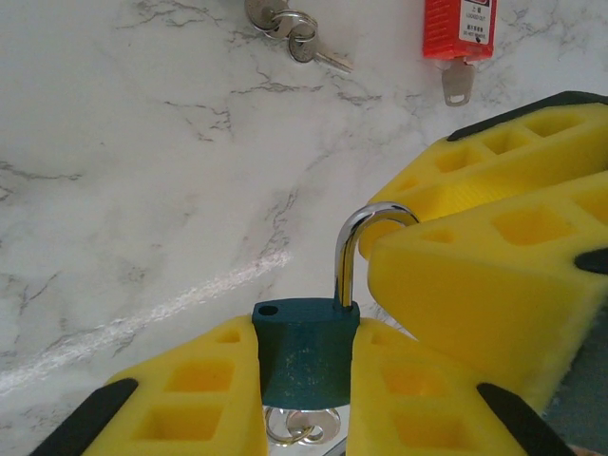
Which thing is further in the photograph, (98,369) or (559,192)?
(98,369)

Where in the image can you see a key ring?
(299, 426)

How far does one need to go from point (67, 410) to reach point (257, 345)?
11.6 cm

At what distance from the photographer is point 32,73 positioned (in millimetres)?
120

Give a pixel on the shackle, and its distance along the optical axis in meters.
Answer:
(347, 256), 0.085 meters

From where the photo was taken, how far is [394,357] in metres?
0.07

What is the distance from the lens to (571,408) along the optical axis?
60 mm

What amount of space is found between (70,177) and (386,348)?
0.12 m

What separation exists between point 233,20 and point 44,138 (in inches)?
3.33

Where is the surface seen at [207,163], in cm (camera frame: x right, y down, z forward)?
(-4.1, -2.7, 15.8)

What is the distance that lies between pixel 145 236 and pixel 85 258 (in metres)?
0.02

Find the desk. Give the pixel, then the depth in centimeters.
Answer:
(143, 191), 14.7 centimeters

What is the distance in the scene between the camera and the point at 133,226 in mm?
147

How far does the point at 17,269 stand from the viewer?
12.9 centimetres

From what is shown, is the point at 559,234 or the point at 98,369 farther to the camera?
the point at 98,369

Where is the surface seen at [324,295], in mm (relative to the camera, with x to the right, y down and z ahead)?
(12, 39, 210)

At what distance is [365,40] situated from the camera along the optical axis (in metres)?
0.19

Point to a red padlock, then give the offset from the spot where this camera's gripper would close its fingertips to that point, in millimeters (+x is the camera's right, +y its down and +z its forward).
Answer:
[461,28], offset (83, -134, 99)

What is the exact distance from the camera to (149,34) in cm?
13.6

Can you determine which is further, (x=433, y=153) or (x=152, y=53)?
(x=152, y=53)

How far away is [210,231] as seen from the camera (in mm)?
165
